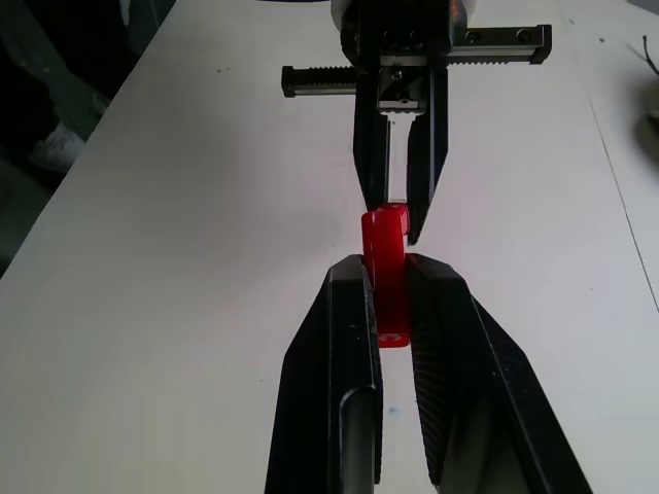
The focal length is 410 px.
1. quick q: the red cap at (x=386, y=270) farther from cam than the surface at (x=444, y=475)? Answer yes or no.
Yes.
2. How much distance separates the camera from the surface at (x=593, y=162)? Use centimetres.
The surface at (x=593, y=162) lies at roughly 32.5 cm from the camera.
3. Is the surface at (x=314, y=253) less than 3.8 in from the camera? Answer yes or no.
No.
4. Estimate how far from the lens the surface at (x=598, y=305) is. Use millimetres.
The distance between the lens and the surface at (x=598, y=305) is 250 mm.
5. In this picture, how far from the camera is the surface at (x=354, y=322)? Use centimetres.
The surface at (x=354, y=322) appears at a camera distance of 6.7 cm.
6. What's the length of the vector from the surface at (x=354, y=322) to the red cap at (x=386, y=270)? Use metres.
As the crow flies, the surface at (x=354, y=322) to the red cap at (x=386, y=270) is 0.030 m.
